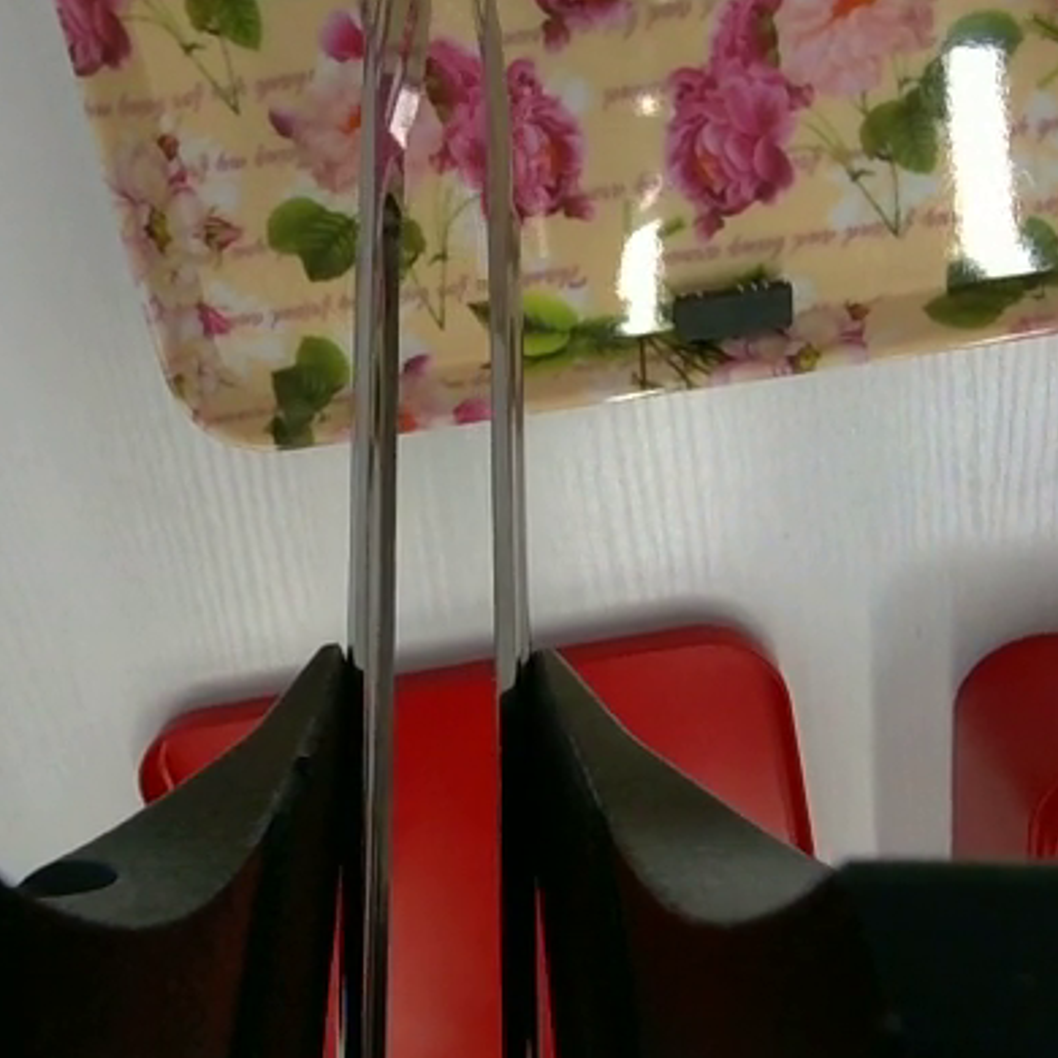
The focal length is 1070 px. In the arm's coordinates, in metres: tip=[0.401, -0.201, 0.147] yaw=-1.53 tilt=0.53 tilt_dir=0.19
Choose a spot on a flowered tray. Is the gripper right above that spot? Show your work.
Flowered tray: at (853, 126)
Going straight down, the gripper lands at: (486, 443)
Gap right in the picture ≈ 0.079 m
Gap up in the picture ≈ 0.076 m
Picture right, in the arm's axes = (cos(yaw), sin(yaw)) = (cos(-1.53), sin(-1.53)) = (0.041, -0.999)
Picture up, in the arm's axes = (-sin(yaw), cos(yaw)) = (0.999, 0.041)
Move = gap right * picture right + gap up * picture up = 0.079 * (0.041, -0.999) + 0.076 * (0.999, 0.041) = (0.079, -0.076) m
Goal = tip + move = (0.401, -0.201) + (0.079, -0.076) = (0.480, -0.277) m
Distance to move = sqrt(0.079^2 + (-0.076)^2) = 0.110 m
Lined up (within 0.02 m)? 0.110 >= 0.02, so no
